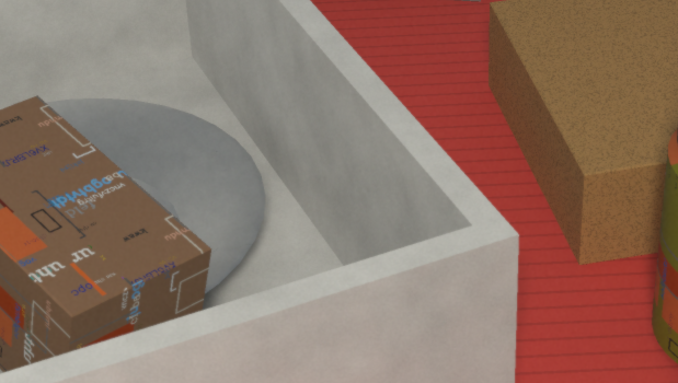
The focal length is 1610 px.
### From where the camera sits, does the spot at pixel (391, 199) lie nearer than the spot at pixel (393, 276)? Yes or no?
no

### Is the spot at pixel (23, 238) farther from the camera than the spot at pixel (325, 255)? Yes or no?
no

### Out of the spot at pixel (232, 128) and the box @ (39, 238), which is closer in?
box @ (39, 238)

